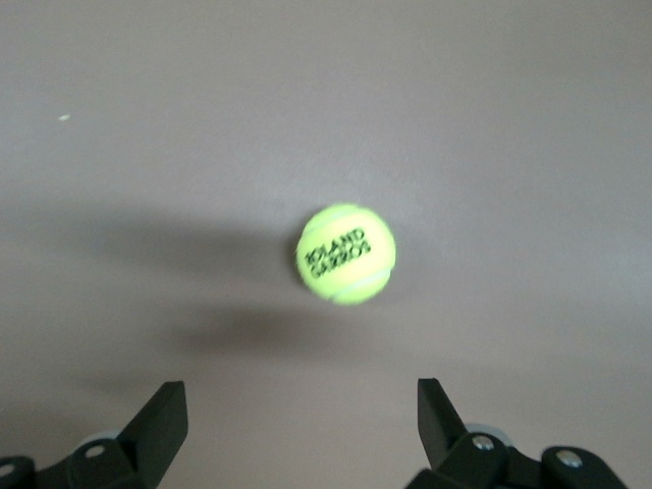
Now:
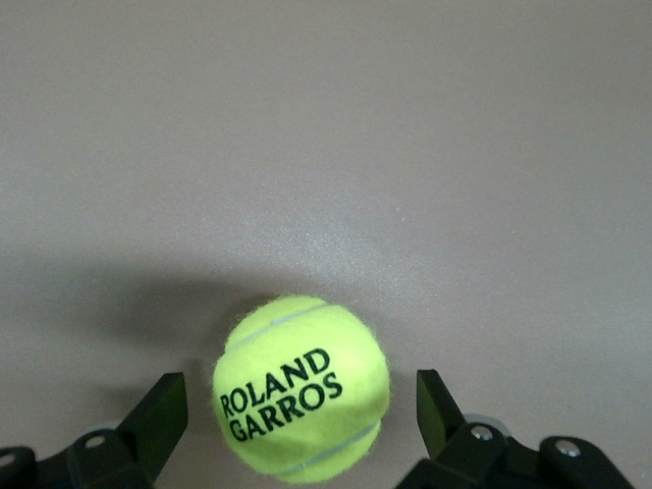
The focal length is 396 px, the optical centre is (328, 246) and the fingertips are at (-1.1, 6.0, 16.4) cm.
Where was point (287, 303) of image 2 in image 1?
[338, 208]
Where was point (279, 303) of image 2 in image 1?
[334, 208]
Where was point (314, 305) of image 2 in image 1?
[354, 208]
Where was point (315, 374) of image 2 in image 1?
[357, 241]
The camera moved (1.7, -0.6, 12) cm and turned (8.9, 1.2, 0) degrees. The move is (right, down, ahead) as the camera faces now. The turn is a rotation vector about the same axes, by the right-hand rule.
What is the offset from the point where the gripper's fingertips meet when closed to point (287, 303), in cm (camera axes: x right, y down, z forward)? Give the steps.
Same point in image 1: (338, 208)
Lens distortion: small
Without the rotation = (338, 208) rotated by (-8.9, -1.2, 0) degrees = (330, 270)
Parallax in x = 330 − 287 = 43 px
Pixels from centre = 330 − 328 = 2 px
Depth = (focal length × move right − pixels from centre × move ahead) ÷ parallax = (396 × 1.7 − 2 × 12) ÷ 43 = (673.2 − 24) ÷ 43 = 649.2 ÷ 43 = 15.1 cm
Right of the camera = (x − centre x) × depth ÷ focal length = (287 − 328) × 15.1 ÷ 396 = -1.6 cm
Down from the camera = (y − centre y) × depth ÷ focal length = (303 − 246) × 15.1 ÷ 396 = 2.2 cm
Offset = (right, down, depth) − fingertips = (-1.6, 2.2, 15.1) − (-1.1, 6.0, 16.4) = (-0.5, -3.8, -1.3) cm
Between the fingers? no
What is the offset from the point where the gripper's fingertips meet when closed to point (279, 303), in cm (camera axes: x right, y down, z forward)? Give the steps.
Same point in image 1: (334, 208)
Lens distortion: small
Without the rotation = (334, 208) rotated by (-8.9, -1.2, 0) degrees = (326, 270)
Parallax in x = 326 − 279 = 47 px
Pixels from centre = 326 − 328 = -2 px
Depth = (focal length × move right − pixels from centre × move ahead) ÷ parallax = (396 × 1.7 − (-2) × 12) ÷ 47 = (673.2 − (-24)) ÷ 47 = 697.2 ÷ 47 = 14.8 cm
Right of the camera = (x − centre x) × depth ÷ focal length = (279 − 328) × 14.8 ÷ 396 = -1.8 cm
Down from the camera = (y − centre y) × depth ÷ focal length = (303 − 246) × 14.8 ÷ 396 = 2.1 cm
Offset = (right, down, depth) − fingertips = (-1.8, 2.1, 14.8) − (-1.1, 6.0, 16.4) = (-0.7, -3.9, -1.6) cm
Between the fingers? no
